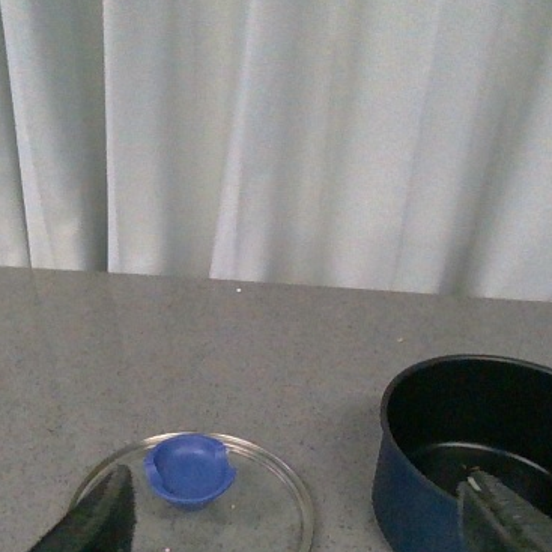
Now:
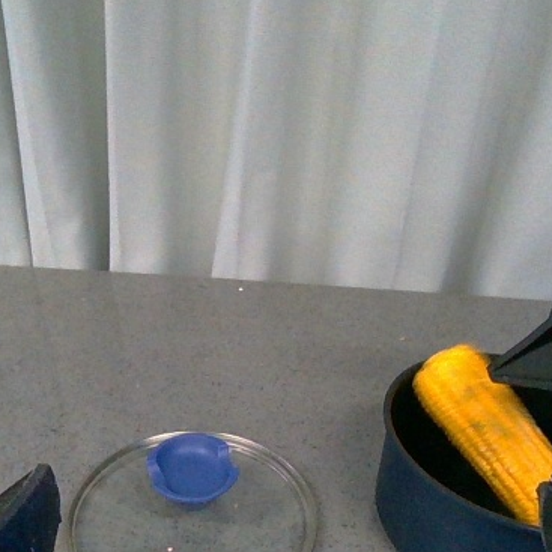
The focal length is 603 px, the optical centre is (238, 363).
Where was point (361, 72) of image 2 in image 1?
[359, 74]
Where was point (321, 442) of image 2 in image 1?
[318, 443]
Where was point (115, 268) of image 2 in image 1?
[113, 269]
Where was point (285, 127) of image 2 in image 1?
[283, 128]
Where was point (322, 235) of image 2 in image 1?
[320, 236]
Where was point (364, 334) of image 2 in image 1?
[362, 335]
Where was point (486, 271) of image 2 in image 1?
[484, 272]
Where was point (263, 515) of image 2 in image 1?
[261, 516]
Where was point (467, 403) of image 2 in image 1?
moved
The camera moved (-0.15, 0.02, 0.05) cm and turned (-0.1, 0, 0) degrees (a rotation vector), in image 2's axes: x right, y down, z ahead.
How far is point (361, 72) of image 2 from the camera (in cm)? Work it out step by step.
Same point in image 1: (359, 74)
Lens distortion: small
Corrected for the turn = (359, 74) rotated by (0.1, 0, 0) degrees = (359, 73)
Disparity in x = 359 − 361 = -2 px, too small to triangulate
Estimated depth ≈ 60.6 cm
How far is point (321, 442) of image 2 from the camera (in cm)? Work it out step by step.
Same point in image 1: (318, 443)
Lens distortion: small
Corrected for the turn = (318, 443) rotated by (0.1, 0, 0) degrees = (318, 442)
Disparity in x = 318 − 321 = -3 px, too small to triangulate
Estimated depth ≈ 48.5 cm
